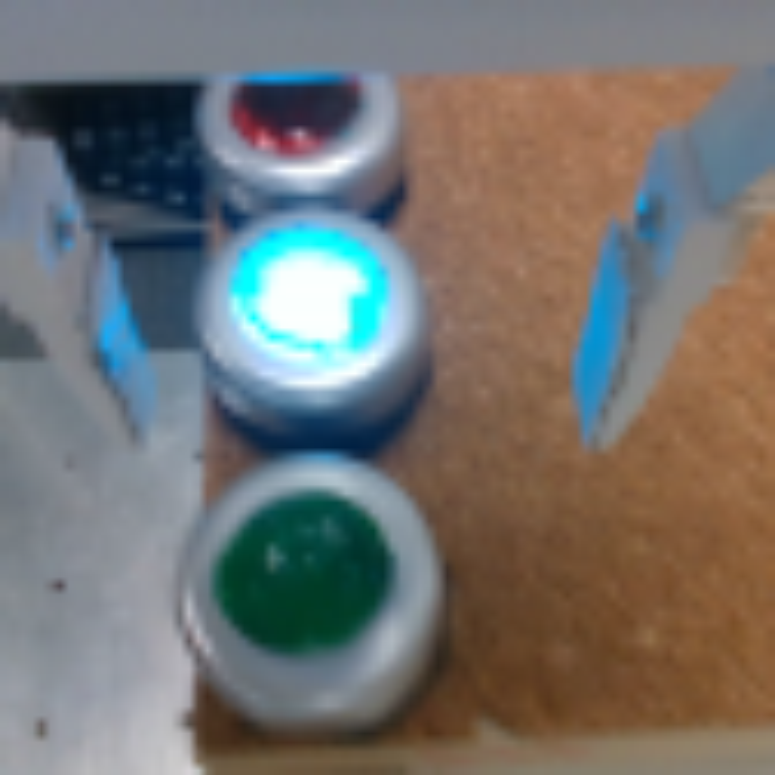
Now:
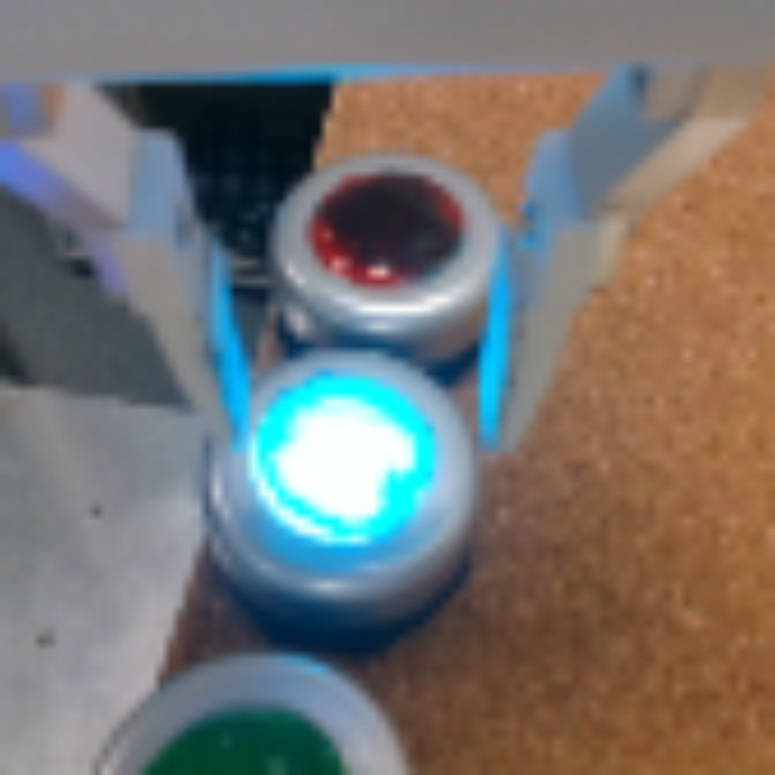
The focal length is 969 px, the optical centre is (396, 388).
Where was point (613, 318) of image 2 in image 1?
[506, 145]
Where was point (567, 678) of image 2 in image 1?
[529, 435]
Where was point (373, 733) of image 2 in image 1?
[387, 493]
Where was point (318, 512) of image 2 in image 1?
[301, 339]
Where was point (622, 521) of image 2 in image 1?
[548, 307]
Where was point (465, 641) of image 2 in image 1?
[442, 427]
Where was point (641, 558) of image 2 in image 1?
[569, 332]
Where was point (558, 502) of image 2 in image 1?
[493, 305]
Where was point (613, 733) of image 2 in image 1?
[574, 467]
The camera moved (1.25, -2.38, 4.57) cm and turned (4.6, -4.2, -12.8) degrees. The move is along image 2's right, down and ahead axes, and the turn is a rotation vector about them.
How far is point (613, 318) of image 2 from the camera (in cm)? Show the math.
In image 1: (506, 145)
Lens distortion: small
Without the rotation = (506, 145) rotated by (-4.6, 4.2, 12.8) degrees = (618, 261)
Disparity in y = 261 − 318 = -57 px
Pixels from centre = 261 − 388 = -127 px
Depth = (focal length × move down − pixels from centre × move ahead) ÷ disparity = (969 × (-2.38) − (-127) × 4.57) ÷ (-57) = (-2306.22 − (-580.39)) ÷ (-57) = -1725.83 ÷ (-57) = 30.3 cm
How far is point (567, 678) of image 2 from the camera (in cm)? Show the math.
In image 1: (529, 435)
Lens distortion: small
Without the rotation = (529, 435) rotated by (-4.6, 4.2, 12.8) degrees = (580, 551)
Disparity in y = 551 − 678 = -127 px
Pixels from centre = 551 − 388 = 163 px
Depth = (focal length × move down − pixels from centre × move ahead) ÷ disparity = (969 × (-2.38) − 163 × 4.57) ÷ (-127) = (-2306.22 − 744.91) ÷ (-127) = -3051.13 ÷ (-127) = 24.0 cm
